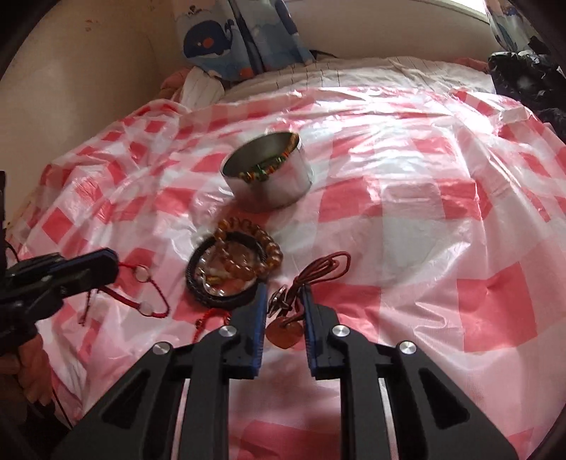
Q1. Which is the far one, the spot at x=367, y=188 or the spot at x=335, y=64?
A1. the spot at x=335, y=64

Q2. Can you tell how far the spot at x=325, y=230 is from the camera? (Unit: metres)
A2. approx. 0.177 metres

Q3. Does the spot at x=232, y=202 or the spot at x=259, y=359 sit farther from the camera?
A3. the spot at x=232, y=202

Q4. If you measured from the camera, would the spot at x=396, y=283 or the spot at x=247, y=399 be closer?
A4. the spot at x=247, y=399

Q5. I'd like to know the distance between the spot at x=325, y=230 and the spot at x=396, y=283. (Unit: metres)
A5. approx. 0.072 metres

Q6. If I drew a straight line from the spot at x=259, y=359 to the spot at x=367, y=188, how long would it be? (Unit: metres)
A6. approx. 0.169 metres

